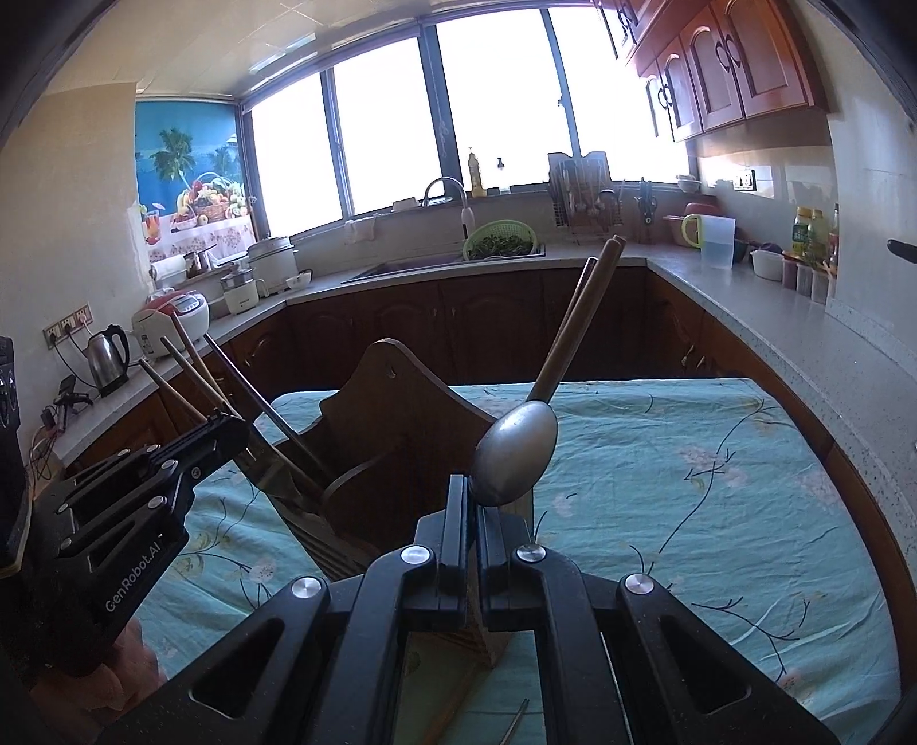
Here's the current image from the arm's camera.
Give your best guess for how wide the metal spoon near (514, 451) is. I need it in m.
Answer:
~0.021 metres.
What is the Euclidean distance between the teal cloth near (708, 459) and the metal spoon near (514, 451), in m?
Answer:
~0.300 metres.
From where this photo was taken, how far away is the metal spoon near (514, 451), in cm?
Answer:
~10.1 centimetres.
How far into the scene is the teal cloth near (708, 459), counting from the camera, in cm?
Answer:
~28.8 centimetres.
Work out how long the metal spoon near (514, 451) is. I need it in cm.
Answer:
~3.8 centimetres.
